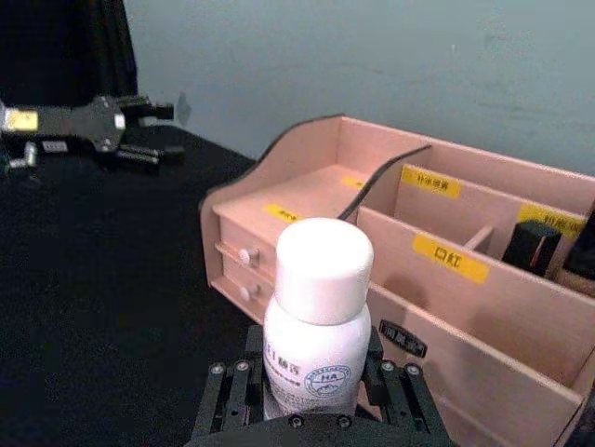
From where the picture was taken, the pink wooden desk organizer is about 0.173 meters away.
